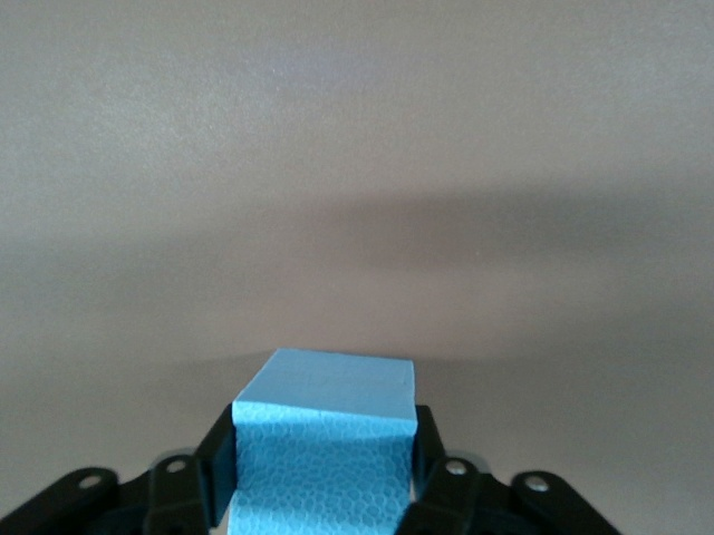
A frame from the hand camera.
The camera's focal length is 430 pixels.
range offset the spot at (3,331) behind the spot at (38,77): 3 cm
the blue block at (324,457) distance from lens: 14 cm
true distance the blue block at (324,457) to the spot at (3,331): 17 cm
